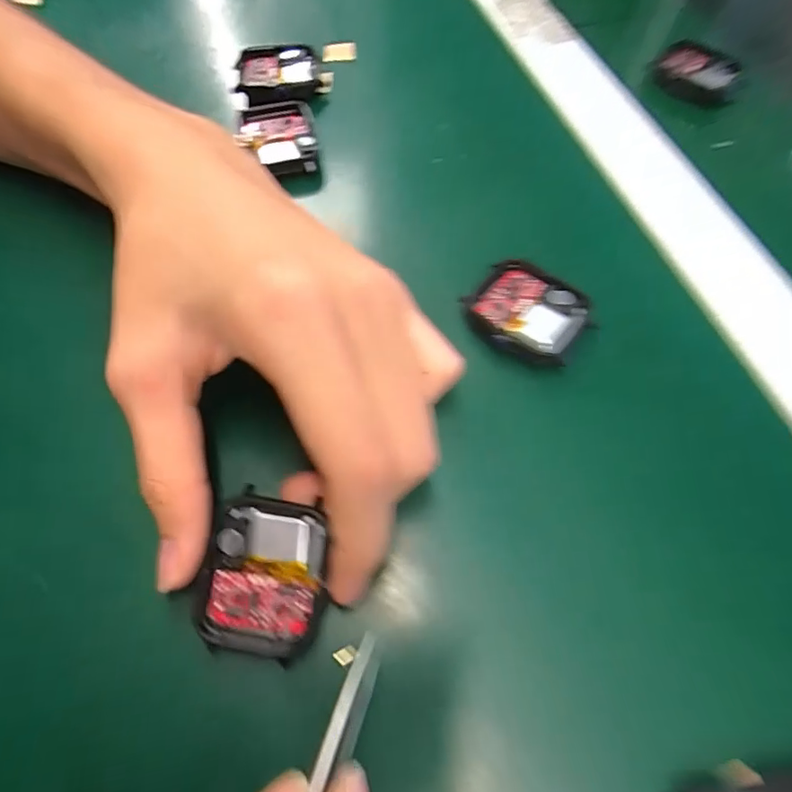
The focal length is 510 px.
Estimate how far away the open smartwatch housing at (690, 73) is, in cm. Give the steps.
Opposite edges: (654, 60), (735, 90)
True size ≈ 4.8 cm
Size in the image = √((735 - 654)² + (90 - 60)²) = 86 px
Distance = focal length · true size / size in the image = 510 · 4.8 / 86 = 28.5 cm
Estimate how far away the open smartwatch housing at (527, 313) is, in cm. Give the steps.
Opposite edges: (462, 299), (565, 356)
True size ≈ 4.7 cm
Size in the image = √((565 - 462)² + (356 - 299)²) = 118 px
Distance = focal length · true size / size in the image = 510 · 4.7 / 118 = 20.3 cm
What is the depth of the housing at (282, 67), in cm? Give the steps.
Opposite edges: (237, 70), (319, 63)
True size ≈ 4.5 cm
Size in the image = √((319 - 237)² + (70 - 63)²) = 82 px
Distance = focal length · true size / size in the image = 510 · 4.5 / 82 = 28.0 cm
